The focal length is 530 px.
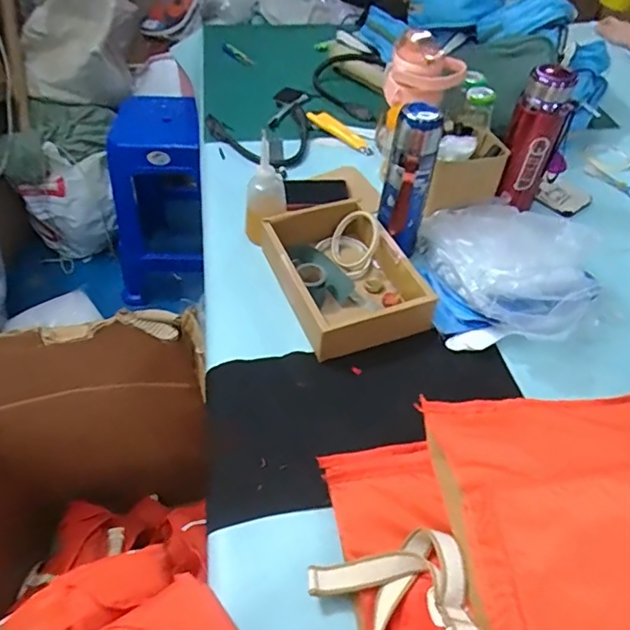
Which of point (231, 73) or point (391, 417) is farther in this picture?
point (231, 73)

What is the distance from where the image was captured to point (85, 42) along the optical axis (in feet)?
4.84

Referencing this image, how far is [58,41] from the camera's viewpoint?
4.472ft

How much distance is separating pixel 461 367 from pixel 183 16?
1541mm

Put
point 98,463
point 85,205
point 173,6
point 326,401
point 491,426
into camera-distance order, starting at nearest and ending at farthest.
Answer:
point 491,426
point 326,401
point 98,463
point 85,205
point 173,6

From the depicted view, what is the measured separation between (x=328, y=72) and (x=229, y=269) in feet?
1.81

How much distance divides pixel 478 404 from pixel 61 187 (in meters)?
1.35

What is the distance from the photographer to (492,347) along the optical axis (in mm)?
696

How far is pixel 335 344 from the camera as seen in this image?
0.67m

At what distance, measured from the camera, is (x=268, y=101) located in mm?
1152

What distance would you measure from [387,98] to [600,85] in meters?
0.48

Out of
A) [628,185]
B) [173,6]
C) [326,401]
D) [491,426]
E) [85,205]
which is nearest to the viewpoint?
[491,426]

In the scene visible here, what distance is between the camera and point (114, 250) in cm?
168.6

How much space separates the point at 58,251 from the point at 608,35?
5.327 feet

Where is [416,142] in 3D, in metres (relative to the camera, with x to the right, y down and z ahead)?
(0.132, -0.225, 0.689)

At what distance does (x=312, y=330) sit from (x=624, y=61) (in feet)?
3.57

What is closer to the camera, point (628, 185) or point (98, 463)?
point (628, 185)

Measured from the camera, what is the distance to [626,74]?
3.861 feet

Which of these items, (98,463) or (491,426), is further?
(98,463)

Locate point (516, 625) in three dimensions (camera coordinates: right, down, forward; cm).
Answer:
(15.1, 23.3, 39.7)

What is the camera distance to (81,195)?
1.54 metres

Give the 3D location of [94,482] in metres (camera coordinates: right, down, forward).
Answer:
(-0.460, 0.349, 1.100)

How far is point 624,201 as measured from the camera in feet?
3.06
